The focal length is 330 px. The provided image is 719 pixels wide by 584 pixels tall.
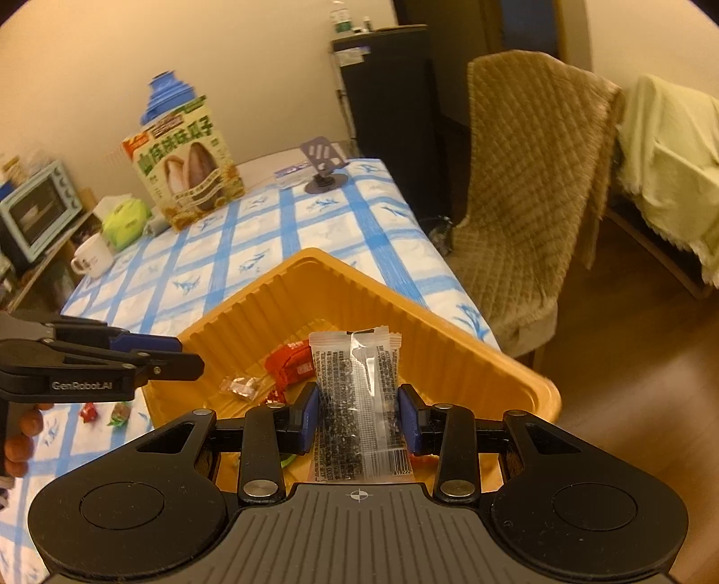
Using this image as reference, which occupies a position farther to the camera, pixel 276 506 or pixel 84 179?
pixel 84 179

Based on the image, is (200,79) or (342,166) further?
(200,79)

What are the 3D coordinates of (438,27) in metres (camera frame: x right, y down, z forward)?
(0.721, -2.536, 2.153)

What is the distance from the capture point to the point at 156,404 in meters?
0.228

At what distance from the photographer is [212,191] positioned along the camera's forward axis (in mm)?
642

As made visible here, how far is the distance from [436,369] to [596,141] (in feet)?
1.805

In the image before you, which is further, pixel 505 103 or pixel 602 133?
pixel 505 103

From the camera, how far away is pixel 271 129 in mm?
1165

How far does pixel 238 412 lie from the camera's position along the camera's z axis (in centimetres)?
28.7

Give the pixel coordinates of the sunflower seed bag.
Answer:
(189, 166)

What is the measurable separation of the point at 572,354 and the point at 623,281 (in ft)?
1.797

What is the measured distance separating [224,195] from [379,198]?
14.32 inches

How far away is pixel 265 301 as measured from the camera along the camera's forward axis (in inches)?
12.45

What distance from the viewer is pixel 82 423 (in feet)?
1.025

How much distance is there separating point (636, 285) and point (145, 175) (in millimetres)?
1835

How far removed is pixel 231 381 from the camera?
12.14 inches

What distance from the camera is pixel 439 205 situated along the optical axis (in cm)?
112.7

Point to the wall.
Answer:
(81,59)

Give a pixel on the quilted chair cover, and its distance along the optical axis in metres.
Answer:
(530, 180), 0.650 metres

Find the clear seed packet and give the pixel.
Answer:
(360, 404)

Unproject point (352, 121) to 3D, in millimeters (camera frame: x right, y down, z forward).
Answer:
(-18, -585, 929)
